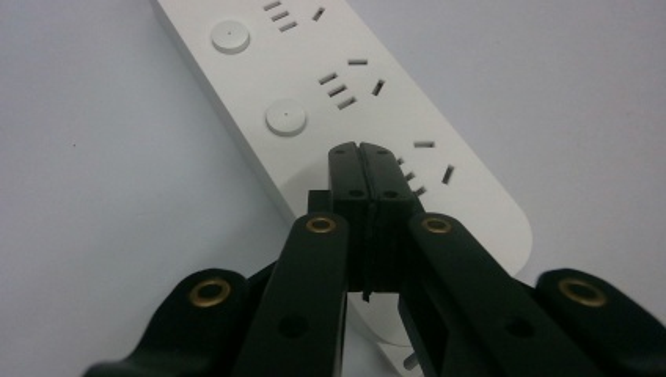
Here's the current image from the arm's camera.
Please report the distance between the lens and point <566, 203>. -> 15.5 cm
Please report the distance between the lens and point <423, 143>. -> 12.7 cm
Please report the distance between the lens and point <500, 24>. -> 19.0 cm
